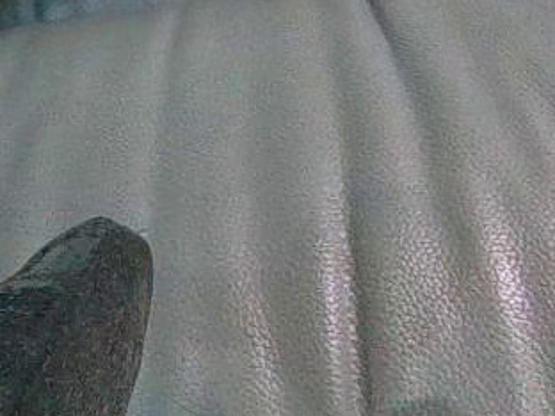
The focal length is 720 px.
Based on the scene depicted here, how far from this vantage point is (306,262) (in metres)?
0.16

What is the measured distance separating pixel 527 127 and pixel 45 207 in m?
0.12

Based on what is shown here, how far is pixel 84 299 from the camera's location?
78 mm

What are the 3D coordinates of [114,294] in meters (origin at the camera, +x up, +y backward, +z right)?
(-0.010, -0.087, -0.020)

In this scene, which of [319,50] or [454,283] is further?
[319,50]

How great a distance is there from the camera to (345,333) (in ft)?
0.50

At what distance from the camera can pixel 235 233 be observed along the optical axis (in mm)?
164

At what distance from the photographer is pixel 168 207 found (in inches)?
6.71

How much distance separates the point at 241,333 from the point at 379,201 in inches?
1.70

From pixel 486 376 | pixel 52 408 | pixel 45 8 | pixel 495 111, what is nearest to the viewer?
pixel 52 408

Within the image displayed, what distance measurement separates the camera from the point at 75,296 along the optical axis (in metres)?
0.08

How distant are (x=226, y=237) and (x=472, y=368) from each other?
0.202 ft

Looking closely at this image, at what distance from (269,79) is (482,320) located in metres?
0.09

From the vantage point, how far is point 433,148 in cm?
16.7

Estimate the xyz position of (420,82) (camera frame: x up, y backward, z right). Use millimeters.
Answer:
(32, -180, 37)

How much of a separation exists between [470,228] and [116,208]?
0.08 metres

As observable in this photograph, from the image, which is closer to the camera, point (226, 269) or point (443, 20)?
point (226, 269)

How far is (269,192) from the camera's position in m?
0.17

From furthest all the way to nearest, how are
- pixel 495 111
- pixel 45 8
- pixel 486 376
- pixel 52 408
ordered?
1. pixel 45 8
2. pixel 495 111
3. pixel 486 376
4. pixel 52 408

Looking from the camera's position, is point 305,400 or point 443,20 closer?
point 305,400

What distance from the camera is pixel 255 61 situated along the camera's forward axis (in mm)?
196

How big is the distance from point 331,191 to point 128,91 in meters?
0.07

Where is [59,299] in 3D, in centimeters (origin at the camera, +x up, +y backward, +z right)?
(-0.9, -7.5, -2.2)
